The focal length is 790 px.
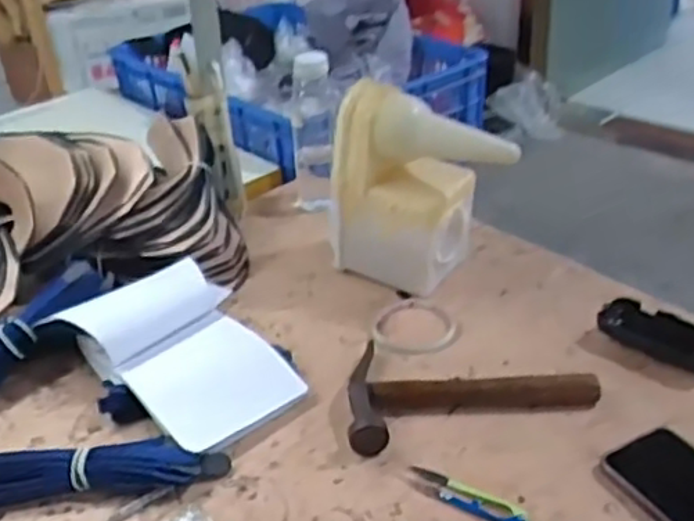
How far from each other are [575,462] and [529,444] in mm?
39

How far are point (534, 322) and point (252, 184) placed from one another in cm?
48.0

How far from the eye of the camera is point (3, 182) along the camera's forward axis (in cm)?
87.5

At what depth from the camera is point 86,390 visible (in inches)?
29.40

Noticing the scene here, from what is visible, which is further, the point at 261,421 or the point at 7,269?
the point at 7,269

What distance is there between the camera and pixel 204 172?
0.914m

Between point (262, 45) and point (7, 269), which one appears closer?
point (7, 269)

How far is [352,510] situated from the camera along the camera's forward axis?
61.4 cm

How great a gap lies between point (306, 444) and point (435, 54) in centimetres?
84.7

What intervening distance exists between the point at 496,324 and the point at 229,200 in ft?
1.262

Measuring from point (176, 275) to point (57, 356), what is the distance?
140 mm

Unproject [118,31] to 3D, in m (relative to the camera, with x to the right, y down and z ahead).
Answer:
(-0.665, -0.667, 2.285)

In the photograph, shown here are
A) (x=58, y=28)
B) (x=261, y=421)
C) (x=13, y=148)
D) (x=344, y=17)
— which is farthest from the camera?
(x=58, y=28)

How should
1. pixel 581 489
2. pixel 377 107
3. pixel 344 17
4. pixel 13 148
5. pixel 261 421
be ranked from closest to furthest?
pixel 581 489 < pixel 261 421 < pixel 377 107 < pixel 13 148 < pixel 344 17

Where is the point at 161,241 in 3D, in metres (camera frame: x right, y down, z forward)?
(-0.205, -0.021, 0.869)

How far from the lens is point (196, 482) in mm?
641

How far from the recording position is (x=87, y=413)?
0.714m

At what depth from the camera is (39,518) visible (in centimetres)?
61.9

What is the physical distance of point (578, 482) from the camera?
0.628 m

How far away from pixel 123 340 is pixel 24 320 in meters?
0.104

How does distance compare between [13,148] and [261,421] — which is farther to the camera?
[13,148]

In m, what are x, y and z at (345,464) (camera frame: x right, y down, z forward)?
(-0.001, 0.169, 0.651)

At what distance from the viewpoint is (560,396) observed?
0.699 m
